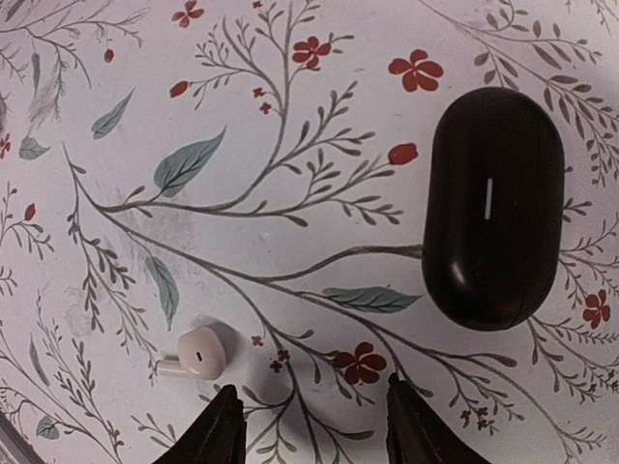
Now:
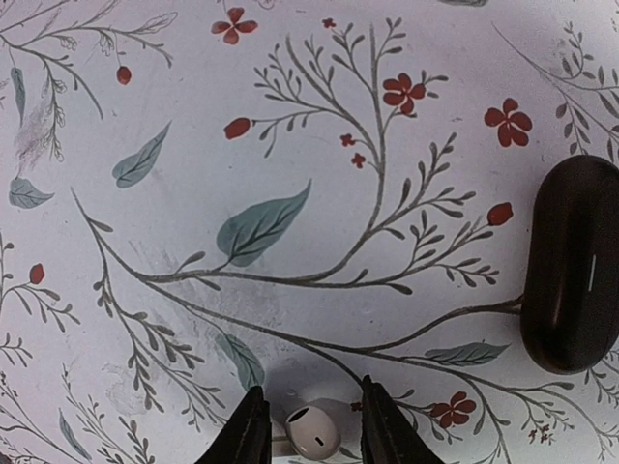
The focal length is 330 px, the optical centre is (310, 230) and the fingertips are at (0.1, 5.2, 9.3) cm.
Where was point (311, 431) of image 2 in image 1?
[196, 346]
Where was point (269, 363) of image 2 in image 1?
[183, 286]
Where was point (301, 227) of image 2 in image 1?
[215, 164]
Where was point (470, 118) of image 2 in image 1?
[373, 68]
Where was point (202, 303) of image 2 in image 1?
[138, 228]
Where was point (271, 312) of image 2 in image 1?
[187, 237]
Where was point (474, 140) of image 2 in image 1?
[376, 87]
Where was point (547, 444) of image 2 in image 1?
[488, 433]
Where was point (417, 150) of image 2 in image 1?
[318, 97]
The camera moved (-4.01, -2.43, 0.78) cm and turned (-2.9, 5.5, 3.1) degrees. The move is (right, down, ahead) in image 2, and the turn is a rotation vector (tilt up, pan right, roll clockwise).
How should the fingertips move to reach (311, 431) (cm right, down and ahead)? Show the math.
Same point in image 1: (196, 346)
Lens distortion: noticeable, but triangulation still works here
Corrected for the turn = (196, 346) rotated by (2.9, -5.5, -3.1) degrees = (168, 338)
Disparity in x = 168 - 311 = -143 px
Pixels from centre = 168 - 310 = -142 px
Depth = (focal length * move right - pixels from centre * move ahead) / disparity = (330 * (-4.01) - (-142) * 0.78) / (-143) = (-1323.3 - (-110.76)) / (-143) = -1212.54 / (-143) = 8.5 cm
Right of the camera ~ 0.0 cm
Down from the camera ~ 5.9 cm
Offset = (right, down, depth) - fingertips = (0.0, 5.9, 8.5) - (0.1, 5.2, 9.3) = (-0.1, 0.7, -0.8) cm
Between the fingers? yes
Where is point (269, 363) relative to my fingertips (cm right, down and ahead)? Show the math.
Same point in image 1: (183, 286)
Lens distortion: small
Corrected for the turn = (183, 286) rotated by (2.9, -5.5, -3.1) degrees = (149, 279)
Disparity in x = 149 - 269 = -120 px
Pixels from centre = 149 - 310 = -161 px
Depth = (focal length * move right - pixels from centre * move ahead) / disparity = (330 * (-4.01) - (-161) * 0.78) / (-120) = (-1323.3 - (-125.58)) / (-120) = -1197.72 / (-120) = 10.0 cm
Right of the camera ~ -1.3 cm
Down from the camera ~ 4.3 cm
Offset = (right, down, depth) - fingertips = (-1.3, 4.3, 10.0) - (0.1, 5.2, 9.3) = (-1.4, -0.9, 0.7) cm
Between the fingers? maybe
